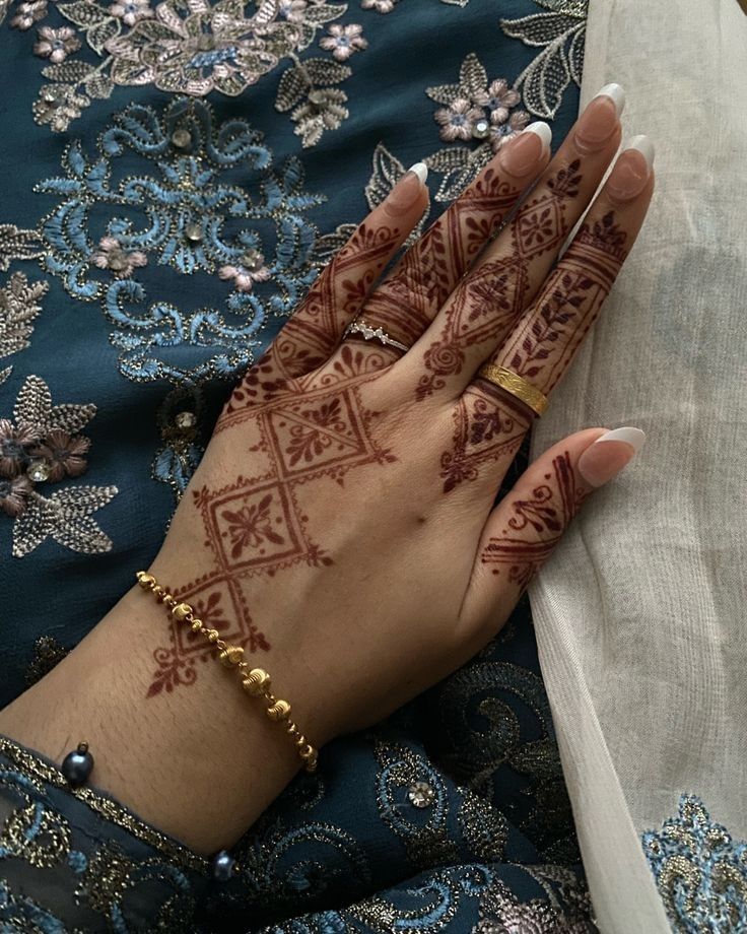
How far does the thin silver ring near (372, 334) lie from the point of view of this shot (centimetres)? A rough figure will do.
It's roughly 34 centimetres from the lens.
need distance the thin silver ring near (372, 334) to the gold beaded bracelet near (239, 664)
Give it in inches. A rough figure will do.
It's about 4 inches.
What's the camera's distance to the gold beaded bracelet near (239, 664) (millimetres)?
Looks like 309 millimetres.
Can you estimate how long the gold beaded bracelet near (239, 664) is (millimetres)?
close to 62 millimetres
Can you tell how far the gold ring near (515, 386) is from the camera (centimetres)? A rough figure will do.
Roughly 33 centimetres from the viewpoint.
